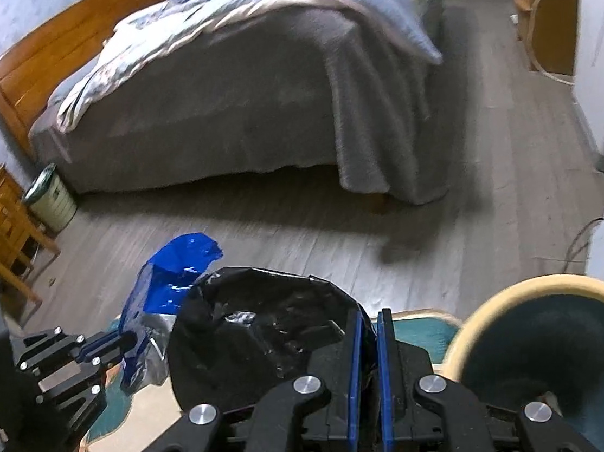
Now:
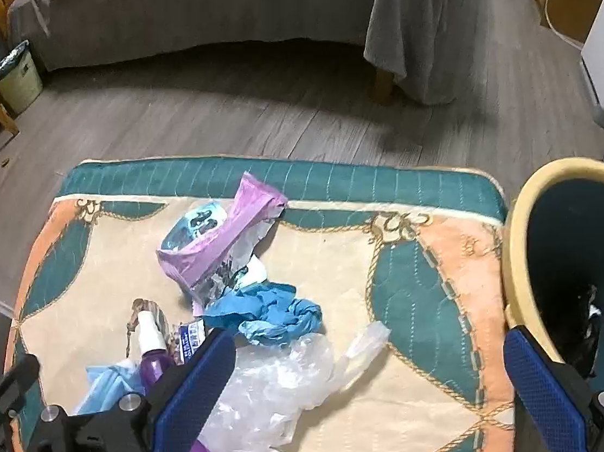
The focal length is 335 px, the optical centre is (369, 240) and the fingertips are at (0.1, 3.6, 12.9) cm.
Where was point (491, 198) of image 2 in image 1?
[439, 341]
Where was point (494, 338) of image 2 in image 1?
out of view
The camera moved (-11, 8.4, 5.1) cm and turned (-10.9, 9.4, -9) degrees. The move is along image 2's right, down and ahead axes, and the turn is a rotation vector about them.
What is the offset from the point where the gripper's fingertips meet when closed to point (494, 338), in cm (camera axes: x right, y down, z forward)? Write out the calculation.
Match in image 1: out of view, so can't triangulate
Depth by eye ≈ 22.6 cm
Right of the camera ≈ 9.2 cm
Down from the camera ≈ 7.1 cm
Offset = (right, down, depth) − fingertips = (9.2, 7.1, 22.6) − (0.1, 3.6, 12.9) = (9.1, 3.5, 9.7) cm
Is that point where the fingertips would close? no
